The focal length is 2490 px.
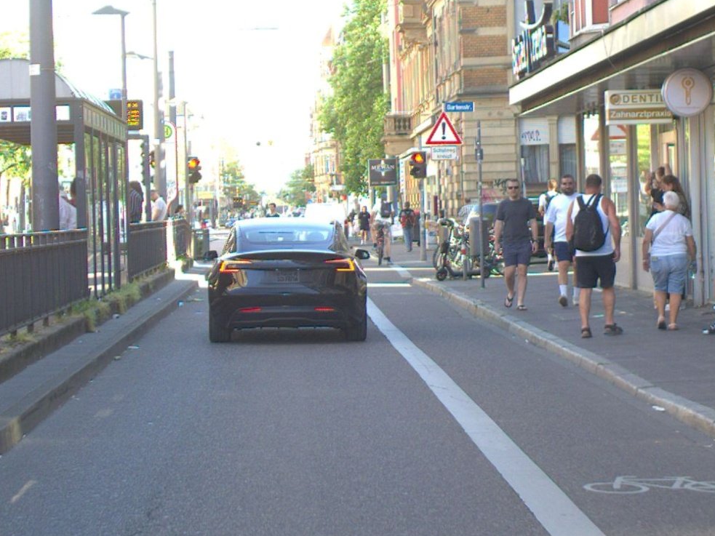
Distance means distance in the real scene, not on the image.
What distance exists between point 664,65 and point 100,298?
24.5 ft

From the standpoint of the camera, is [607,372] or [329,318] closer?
[607,372]

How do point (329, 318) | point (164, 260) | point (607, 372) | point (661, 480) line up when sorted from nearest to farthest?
point (661, 480) < point (607, 372) < point (329, 318) < point (164, 260)

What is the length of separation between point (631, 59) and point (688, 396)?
13.2 metres

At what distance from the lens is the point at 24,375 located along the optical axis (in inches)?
773

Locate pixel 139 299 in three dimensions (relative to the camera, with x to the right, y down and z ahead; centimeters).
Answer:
(-291, 42, 3312)

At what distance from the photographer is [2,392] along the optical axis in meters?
18.5

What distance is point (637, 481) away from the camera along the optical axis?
13996mm

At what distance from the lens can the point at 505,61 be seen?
73.7 meters

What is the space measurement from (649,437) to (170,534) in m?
5.40

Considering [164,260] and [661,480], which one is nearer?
[661,480]

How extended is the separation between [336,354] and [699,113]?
6.21 meters

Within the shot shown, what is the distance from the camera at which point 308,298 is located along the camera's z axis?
91.5ft

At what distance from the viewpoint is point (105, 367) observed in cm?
2198

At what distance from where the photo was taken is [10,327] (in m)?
20.3

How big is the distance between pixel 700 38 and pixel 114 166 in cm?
823

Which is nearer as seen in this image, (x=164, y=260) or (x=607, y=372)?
(x=607, y=372)

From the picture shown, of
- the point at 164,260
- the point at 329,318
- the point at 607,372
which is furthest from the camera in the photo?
the point at 164,260

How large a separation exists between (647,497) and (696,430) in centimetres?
392

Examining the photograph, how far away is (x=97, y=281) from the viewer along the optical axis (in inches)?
1129

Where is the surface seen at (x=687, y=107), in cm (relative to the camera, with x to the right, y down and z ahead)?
(436, -211, 3302)

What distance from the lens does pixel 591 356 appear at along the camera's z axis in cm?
2494

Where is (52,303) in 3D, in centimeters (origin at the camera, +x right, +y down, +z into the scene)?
(-291, 34, 2364)
